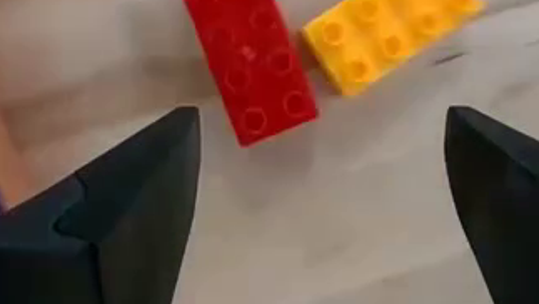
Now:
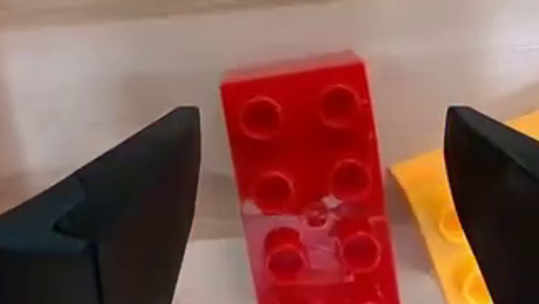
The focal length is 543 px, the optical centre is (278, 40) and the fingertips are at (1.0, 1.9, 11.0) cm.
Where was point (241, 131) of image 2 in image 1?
[196, 10]
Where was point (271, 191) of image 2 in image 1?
[219, 39]
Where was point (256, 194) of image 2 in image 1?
[211, 43]
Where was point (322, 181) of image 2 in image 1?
[250, 30]
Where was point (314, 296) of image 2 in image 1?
[258, 94]
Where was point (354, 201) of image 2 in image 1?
[271, 37]
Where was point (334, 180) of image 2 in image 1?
[257, 28]
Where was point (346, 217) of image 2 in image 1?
[267, 47]
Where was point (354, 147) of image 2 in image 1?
[266, 8]
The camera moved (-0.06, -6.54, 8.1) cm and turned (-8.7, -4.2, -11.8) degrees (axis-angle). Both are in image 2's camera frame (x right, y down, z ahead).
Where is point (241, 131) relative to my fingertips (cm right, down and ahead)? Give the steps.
Same point in image 1: (196, 10)
Lens distortion: small
Without the rotation = (196, 10) rotated by (8.7, 4.2, 11.8) degrees = (251, -85)
Parallax in y = -85 - 131 = -216 px
Pixels from centre = -85 - 40 = -125 px
Depth = (focal length * move down - pixels from centre * move ahead) / parallax = (543 * (-6.54) - (-125) * 8.1) / (-216) = (-3551.22 - (-1012.5)) / (-216) = -2538.72 / (-216) = 11.8 cm
Right of the camera = (x - centre x) * depth / focal length = (241 - 278) * 11.8 / 543 = -0.8 cm
Down from the camera = (y - centre y) * depth / focal length = (131 - 40) * 11.8 / 543 = 2.0 cm
From the fingertips = (right, down, depth) - fingertips = (-0.8, 2.0, 11.8) - (1.0, 1.9, 11.0) = (-1.8, 0.1, 0.8) cm
Between the fingers? maybe
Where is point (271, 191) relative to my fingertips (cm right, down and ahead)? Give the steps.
Same point in image 1: (219, 39)
Lens distortion: small
Without the rotation = (219, 39) rotated by (8.7, 4.2, 11.8) degrees = (268, -51)
Parallax in y = -51 - 191 = -242 px
Pixels from centre = -51 - 40 = -91 px
Depth = (focal length * move down - pixels from centre * move ahead) / parallax = (543 * (-6.54) - (-91) * 8.1) / (-242) = (-3551.22 - (-737.1)) / (-242) = -2814.12 / (-242) = 11.6 cm
Right of the camera = (x - centre x) * depth / focal length = (271 - 278) * 11.6 / 543 = -0.1 cm
Down from the camera = (y - centre y) * depth / focal length = (191 - 40) * 11.6 / 543 = 3.2 cm
From the fingertips = (right, down, depth) - fingertips = (-0.1, 3.2, 11.6) - (1.0, 1.9, 11.0) = (-1.1, 1.3, 0.6) cm
Between the fingers? maybe
